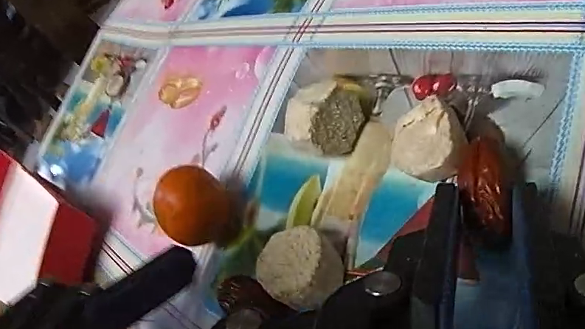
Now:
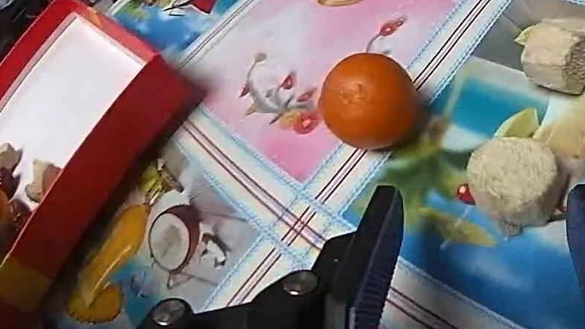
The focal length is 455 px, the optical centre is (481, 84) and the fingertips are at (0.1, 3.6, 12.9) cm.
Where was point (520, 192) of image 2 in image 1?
[295, 283]
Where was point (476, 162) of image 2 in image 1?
[262, 264]
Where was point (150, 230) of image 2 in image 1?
out of view
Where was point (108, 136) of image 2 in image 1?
[51, 274]
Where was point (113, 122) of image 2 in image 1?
[51, 262]
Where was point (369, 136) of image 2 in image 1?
[192, 240]
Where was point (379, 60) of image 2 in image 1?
[184, 170]
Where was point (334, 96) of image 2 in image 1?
[159, 213]
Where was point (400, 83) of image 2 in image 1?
[204, 186]
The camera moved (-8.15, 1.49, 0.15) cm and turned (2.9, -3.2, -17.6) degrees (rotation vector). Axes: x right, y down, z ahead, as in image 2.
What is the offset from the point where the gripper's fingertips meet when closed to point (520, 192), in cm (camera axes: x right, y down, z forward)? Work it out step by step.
In image 1: (295, 283)
Lens distortion: too large to triangulate
Depth ≈ 12.6 cm
Right of the camera = (x − centre x) × depth / focal length = (520 − 481) × 12.6 / 455 = 1.1 cm
Down from the camera = (y − centre y) × depth / focal length = (192 − 84) × 12.6 / 455 = 3.0 cm
From the fingertips = (right, down, depth) − fingertips = (1.1, 3.0, 12.6) − (0.1, 3.6, 12.9) = (1.0, -0.6, -0.3) cm
Between the fingers? yes
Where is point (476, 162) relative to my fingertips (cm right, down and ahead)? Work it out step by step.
In image 1: (262, 264)
Lens distortion: too large to triangulate
Depth ≈ 13.5 cm
Right of the camera = (x − centre x) × depth / focal length = (476 − 481) × 13.5 / 455 = -0.1 cm
Down from the camera = (y − centre y) × depth / focal length = (162 − 84) × 13.5 / 455 = 2.3 cm
From the fingertips = (right, down, depth) − fingertips = (-0.1, 2.3, 13.5) − (0.1, 3.6, 12.9) = (-0.2, -1.3, 0.6) cm
Between the fingers? maybe
